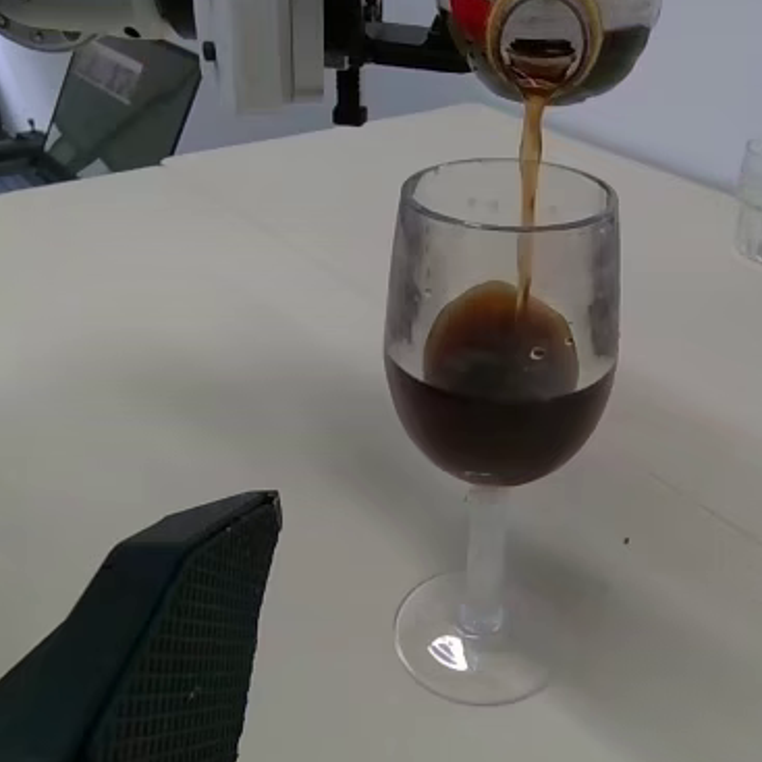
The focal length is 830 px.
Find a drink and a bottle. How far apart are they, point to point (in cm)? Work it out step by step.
Drink: at (497, 412), depth ≈ 23.0 cm
Bottle: at (553, 17), depth ≈ 22.3 cm
Difference across the image ≈ 10.8 cm
Depth difference = 23.0 − 22.3 = 0.7 cm
Straight-line distance = √(difference across the image² + depth difference²) = √(10.8² + 0.7²) = 10.8 cm
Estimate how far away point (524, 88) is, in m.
0.239
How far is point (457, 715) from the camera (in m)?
0.294
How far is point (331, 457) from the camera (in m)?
0.405
